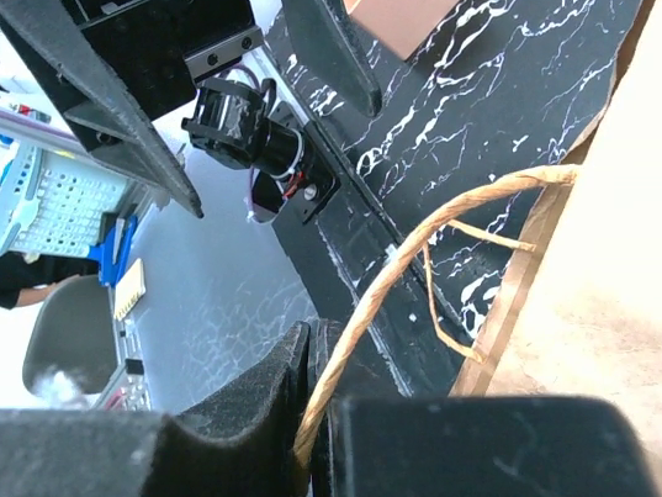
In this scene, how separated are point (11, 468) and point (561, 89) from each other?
433 mm

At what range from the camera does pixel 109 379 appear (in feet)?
2.880

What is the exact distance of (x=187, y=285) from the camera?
2.496 ft

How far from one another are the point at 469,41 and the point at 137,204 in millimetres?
742

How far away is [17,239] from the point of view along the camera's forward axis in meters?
0.912

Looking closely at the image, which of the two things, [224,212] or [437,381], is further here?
[224,212]

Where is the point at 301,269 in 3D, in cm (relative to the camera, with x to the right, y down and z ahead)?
(-3.4, 2.5, 56.5)

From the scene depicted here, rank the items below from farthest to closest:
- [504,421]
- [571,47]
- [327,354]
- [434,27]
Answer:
[434,27]
[571,47]
[327,354]
[504,421]

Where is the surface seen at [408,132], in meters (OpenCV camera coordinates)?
(0.079, -0.117, 0.495)

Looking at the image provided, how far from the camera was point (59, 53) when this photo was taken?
0.575ft

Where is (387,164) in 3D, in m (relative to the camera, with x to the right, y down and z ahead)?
(0.059, -0.086, 0.506)

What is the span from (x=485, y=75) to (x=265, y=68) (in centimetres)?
40.0

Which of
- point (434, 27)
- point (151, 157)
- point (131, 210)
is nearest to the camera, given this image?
point (151, 157)

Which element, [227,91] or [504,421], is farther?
[227,91]

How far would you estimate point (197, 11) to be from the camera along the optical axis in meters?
0.235

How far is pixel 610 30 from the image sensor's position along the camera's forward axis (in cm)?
37.0

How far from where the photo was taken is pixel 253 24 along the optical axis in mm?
253

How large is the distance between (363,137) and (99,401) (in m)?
0.701

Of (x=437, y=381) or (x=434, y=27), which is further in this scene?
(x=434, y=27)

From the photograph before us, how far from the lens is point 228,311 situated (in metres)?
0.659

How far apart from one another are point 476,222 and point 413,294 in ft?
0.280

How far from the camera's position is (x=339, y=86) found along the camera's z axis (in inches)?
8.88

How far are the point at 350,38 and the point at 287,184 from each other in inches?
16.31
